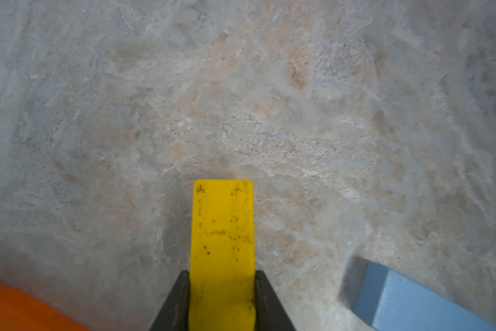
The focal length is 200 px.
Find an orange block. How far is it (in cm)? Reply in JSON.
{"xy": [13, 316], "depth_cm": 10.0}
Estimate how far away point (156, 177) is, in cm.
12.7
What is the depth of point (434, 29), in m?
0.143
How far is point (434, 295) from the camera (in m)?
0.096
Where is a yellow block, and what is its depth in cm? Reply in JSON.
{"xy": [221, 315], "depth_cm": 8.2}
